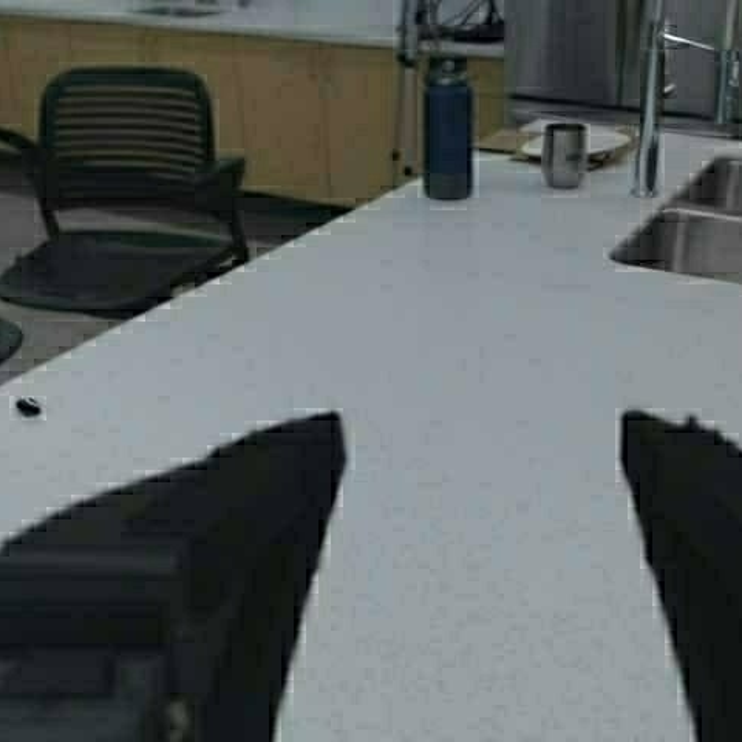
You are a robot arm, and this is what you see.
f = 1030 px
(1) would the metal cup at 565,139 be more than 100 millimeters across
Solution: no
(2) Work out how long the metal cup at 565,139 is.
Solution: That's around 10.9 centimeters.
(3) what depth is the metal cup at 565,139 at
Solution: I'd estimate 172.5 centimeters.
